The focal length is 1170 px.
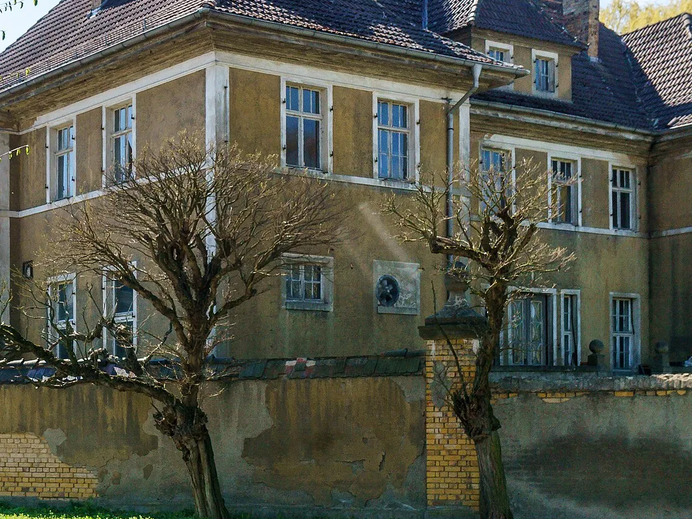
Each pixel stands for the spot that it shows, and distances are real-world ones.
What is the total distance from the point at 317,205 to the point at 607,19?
2983cm

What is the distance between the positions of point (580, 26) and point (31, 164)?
16.3 metres

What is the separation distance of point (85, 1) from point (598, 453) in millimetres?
17889

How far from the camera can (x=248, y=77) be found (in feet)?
72.6

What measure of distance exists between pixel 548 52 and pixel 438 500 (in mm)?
16801

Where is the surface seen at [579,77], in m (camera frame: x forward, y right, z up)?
(31.92, 6.23, 4.85)

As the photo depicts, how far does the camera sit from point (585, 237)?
3036cm

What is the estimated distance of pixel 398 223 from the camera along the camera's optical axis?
2363 centimetres

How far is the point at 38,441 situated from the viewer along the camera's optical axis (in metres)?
18.8

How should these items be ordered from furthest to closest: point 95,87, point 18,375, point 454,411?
point 95,87 > point 18,375 > point 454,411

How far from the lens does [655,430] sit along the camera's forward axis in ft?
49.9

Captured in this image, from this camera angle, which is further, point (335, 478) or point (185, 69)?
point (185, 69)

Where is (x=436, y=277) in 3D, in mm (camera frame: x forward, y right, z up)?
(24458, 1860, -372)

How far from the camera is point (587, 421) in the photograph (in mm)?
15631

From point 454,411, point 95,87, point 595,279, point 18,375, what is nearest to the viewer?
point 454,411

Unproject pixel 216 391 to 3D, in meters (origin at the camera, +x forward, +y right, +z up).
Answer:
(17.69, -1.97, -2.00)

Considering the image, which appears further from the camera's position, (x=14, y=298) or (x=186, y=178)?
(x=14, y=298)

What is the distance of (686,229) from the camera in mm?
30989

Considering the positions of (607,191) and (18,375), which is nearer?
(18,375)

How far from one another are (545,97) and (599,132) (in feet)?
5.71

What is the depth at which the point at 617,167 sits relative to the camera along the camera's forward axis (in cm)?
3136

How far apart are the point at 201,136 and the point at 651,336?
1527cm

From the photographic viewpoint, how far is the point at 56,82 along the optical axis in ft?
83.1
